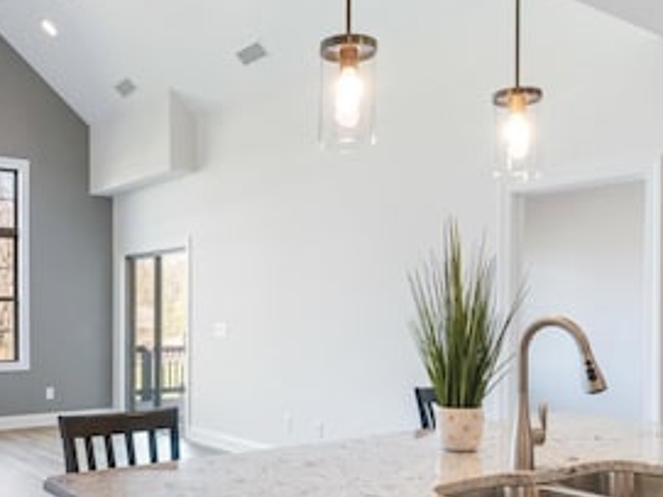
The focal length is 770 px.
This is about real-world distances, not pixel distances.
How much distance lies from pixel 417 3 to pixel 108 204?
16.0 feet

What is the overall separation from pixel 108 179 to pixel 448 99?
173 inches

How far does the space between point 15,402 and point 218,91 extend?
3.99 metres

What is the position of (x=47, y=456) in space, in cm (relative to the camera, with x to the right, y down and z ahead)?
(-246, 180, 632)

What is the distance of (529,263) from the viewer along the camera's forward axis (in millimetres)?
6937

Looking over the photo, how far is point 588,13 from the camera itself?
14.3ft

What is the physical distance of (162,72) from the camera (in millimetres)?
7005

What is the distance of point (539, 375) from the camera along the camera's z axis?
7149mm

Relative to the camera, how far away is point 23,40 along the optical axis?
25.8ft

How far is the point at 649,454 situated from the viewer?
84.3 inches

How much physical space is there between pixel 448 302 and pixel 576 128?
2576mm

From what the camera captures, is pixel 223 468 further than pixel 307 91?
No

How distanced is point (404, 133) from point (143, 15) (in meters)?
2.67

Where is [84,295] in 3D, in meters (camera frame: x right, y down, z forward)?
(-2.81, 0.53, 8.46)

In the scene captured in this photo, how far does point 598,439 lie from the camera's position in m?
2.37

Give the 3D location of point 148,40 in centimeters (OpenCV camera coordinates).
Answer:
(-162, -179, 675)

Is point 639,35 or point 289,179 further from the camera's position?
point 289,179

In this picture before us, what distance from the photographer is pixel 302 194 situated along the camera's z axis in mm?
6094

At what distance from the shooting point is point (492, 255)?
4.63m

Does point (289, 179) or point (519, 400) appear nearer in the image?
point (519, 400)

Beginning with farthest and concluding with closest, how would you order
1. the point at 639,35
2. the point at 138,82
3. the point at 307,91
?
1. the point at 138,82
2. the point at 307,91
3. the point at 639,35

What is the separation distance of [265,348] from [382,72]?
2418 millimetres

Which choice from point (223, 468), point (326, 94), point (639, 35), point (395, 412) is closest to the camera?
point (223, 468)
